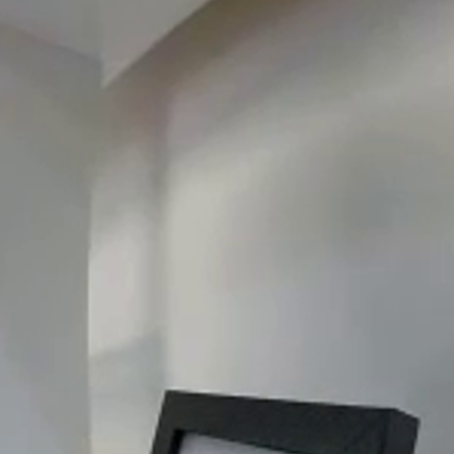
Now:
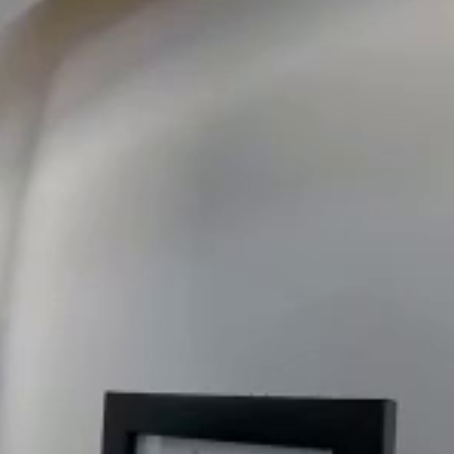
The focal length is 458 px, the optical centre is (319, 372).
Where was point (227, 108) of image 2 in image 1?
[342, 135]
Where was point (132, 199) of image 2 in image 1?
[267, 221]
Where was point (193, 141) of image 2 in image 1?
[316, 167]
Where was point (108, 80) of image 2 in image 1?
[223, 114]
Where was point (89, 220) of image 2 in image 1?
[229, 242]
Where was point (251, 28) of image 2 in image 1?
[351, 59]
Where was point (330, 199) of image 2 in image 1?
[446, 213]
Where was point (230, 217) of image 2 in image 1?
[359, 233]
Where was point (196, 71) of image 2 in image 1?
[307, 102]
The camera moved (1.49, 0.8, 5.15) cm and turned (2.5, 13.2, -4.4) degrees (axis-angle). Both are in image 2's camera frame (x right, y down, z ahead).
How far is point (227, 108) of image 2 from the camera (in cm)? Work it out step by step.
Same point in image 1: (342, 135)
Lens distortion: too large to triangulate
Estimated depth ≈ 26.3 cm
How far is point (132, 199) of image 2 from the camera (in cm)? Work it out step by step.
Same point in image 1: (267, 221)
Lens distortion: too large to triangulate
Estimated depth ≈ 29.6 cm
